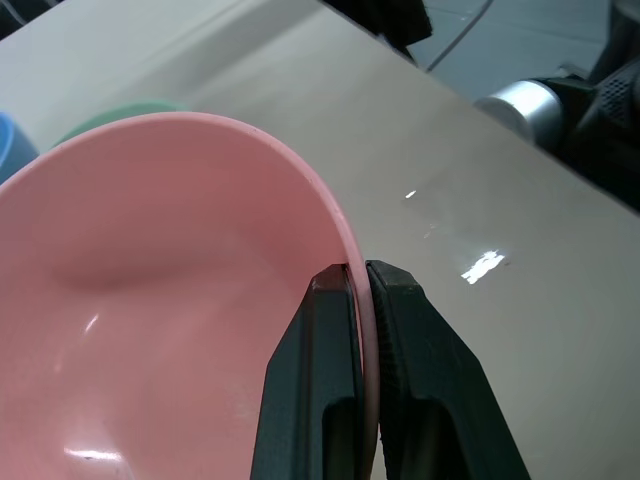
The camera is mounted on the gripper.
1. what depth is point <485, 218> at
Options: 970 millimeters | 189 millimeters | 563 millimeters | 326 millimeters
189 millimeters
2. Which is the more faraway one, point <331, 67> or point <190, 80>?
Options: point <190, 80> | point <331, 67>
point <190, 80>
3. Is point <384, 153> or point <284, 168> the nearer one?
Options: point <384, 153> | point <284, 168>
point <284, 168>
4. Okay, point <161, 14> versus point <233, 332>: which one's closer to the camera?
Options: point <161, 14> | point <233, 332>
point <233, 332>
5. I'm wondering how far point <233, 332> is from point <190, 80>.
Options: 141 millimeters | 555 millimeters | 280 millimeters | 71 millimeters
280 millimeters
6. How far is it from point <161, 14> over to point <284, 168>?
Options: 172 millimeters | 269 millimeters | 421 millimeters
421 millimeters
